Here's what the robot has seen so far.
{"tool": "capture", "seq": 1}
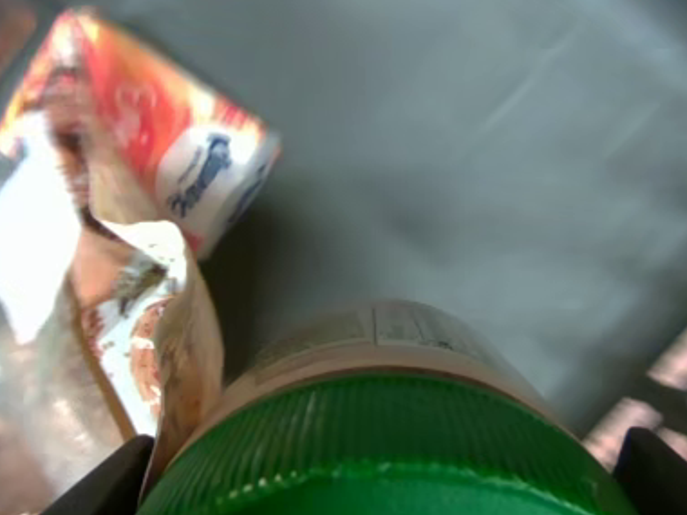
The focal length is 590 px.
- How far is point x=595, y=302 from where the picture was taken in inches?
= 8.3
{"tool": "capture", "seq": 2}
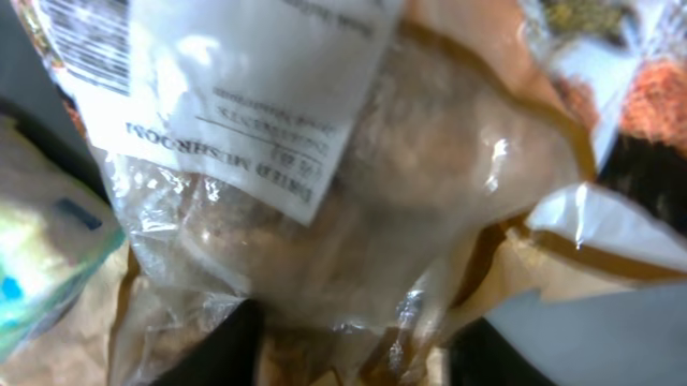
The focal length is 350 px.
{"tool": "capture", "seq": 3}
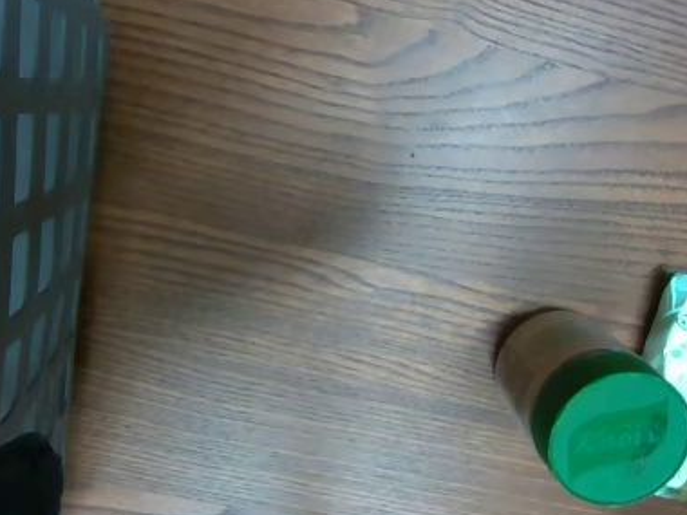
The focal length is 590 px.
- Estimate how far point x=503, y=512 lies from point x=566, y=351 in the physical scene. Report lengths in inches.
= 5.5
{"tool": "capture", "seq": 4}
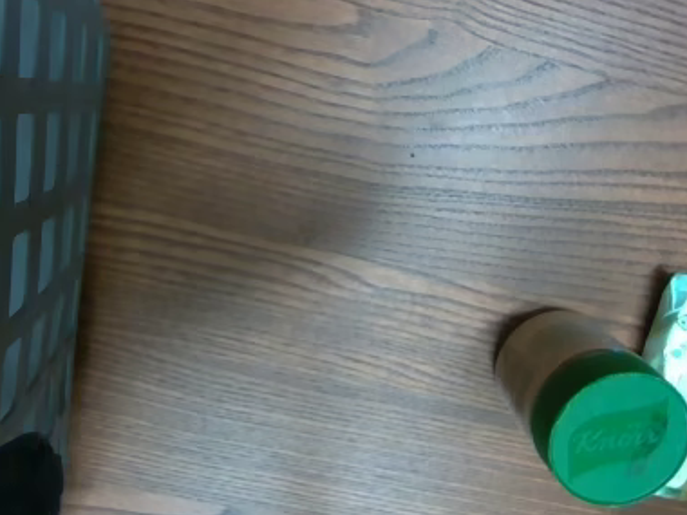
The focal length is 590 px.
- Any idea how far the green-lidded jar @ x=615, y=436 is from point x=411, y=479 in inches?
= 5.4
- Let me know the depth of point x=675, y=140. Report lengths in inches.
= 11.9
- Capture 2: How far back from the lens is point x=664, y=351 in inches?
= 3.9
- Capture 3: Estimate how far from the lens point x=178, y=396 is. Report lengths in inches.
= 13.1
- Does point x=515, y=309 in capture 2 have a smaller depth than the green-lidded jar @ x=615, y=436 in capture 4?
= Yes.
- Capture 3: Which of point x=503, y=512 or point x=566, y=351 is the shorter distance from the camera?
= point x=566, y=351
